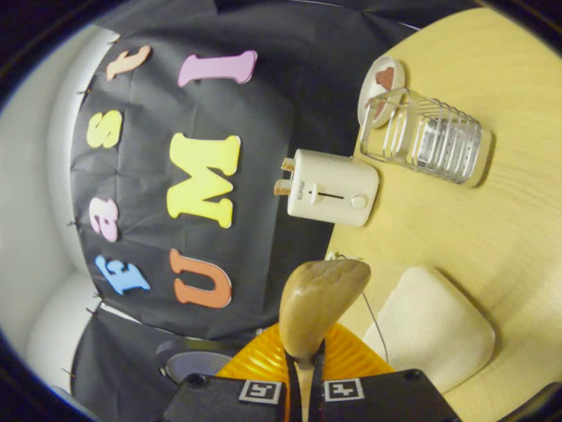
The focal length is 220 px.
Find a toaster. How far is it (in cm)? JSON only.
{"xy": [330, 188], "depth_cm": 38.3}
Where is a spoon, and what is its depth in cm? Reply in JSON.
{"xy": [318, 301], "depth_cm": 8.8}
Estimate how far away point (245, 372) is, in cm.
7.5
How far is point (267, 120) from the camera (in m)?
0.667
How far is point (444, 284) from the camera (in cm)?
19.1
